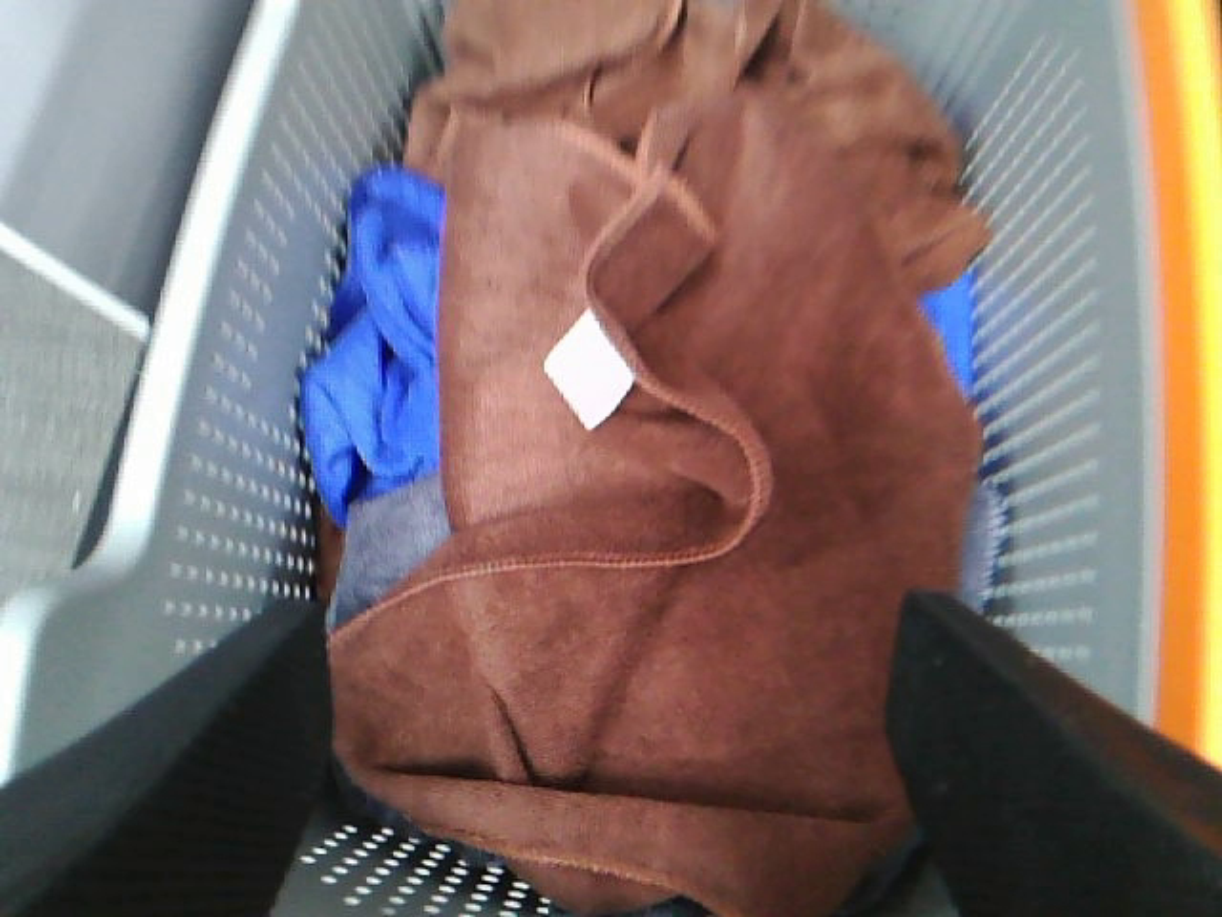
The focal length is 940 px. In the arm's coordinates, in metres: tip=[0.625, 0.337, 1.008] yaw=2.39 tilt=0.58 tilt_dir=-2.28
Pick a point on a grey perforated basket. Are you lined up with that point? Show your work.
Grey perforated basket: pixel (230, 383)
Spot straight below the gripper: (611, 642)
Offset right in the picture ≈ -0.117 m
Offset up in the picture ≈ 0.077 m
Picture right, in the arm's axes = (cos(yaw), sin(yaw)) = (cos(2.39), sin(2.39)) = (-0.731, 0.683)
Picture up, in the arm's axes = (-sin(yaw), cos(yaw)) = (-0.683, -0.731)
Move = offset right × picture right + offset up × picture up = -0.117 × (-0.731, 0.683) + 0.077 × (-0.683, -0.731) = (0.033, -0.136) m
New position = tip + move = (0.625, 0.337) + (0.033, -0.136) = (0.658, 0.201) m
Distance to move = √(0.033² + (-0.136)²) = 0.140 m
Lined up (within 0.02 m)? 0.140 ≥ 0.02, so no
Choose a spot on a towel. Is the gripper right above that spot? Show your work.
Towel: pixel (650, 572)
Spot straight below the gripper: (611, 642)
Offset right in the picture ≈ 0.011 m
Offset up in the picture ≈ 0.022 m
Picture right, in the arm's axes = (cos(yaw), sin(yaw)) = (cos(2.39), sin(2.39)) = (-0.731, 0.683)
Picture up, in the arm's axes = (-sin(yaw), cos(yaw)) = (-0.683, -0.731)
Move = offset right × picture right + offset up × picture up = 0.011 × (-0.731, 0.683) + 0.022 × (-0.683, -0.731) = (-0.023, -0.009) m
New position = tip + move = (0.625, 0.337) + (-0.023, -0.009) = (0.602, 0.328) m
Distance to move = √((-0.023)² + (-0.009)²) = 0.025 m
Lined up (within 0.02 m)? 0.025 ≥ 0.02, so no
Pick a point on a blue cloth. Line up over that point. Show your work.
Blue cloth: pixel (382, 365)
Spot straight below the gripper: (611, 642)
Offset right in the picture ≈ -0.087 m
Offset up in the picture ≈ 0.101 m
Picture right, in the arm's axes = (cos(yaw), sin(yaw)) = (cos(2.39), sin(2.39)) = (-0.731, 0.683)
Picture up, in the arm's axes = (-sin(yaw), cos(yaw)) = (-0.683, -0.731)
Move = offset right × picture right + offset up × picture up = -0.087 × (-0.731, 0.683) + 0.101 × (-0.683, -0.731) = (-0.005, -0.133) m
New position = tip + move = (0.625, 0.337) + (-0.005, -0.133) = (0.620, 0.204) m
Distance to move = √((-0.005)² + (-0.133)²) = 0.133 m
Already lined up (within 0.02 m)? 0.133 ≥ 0.02, so no
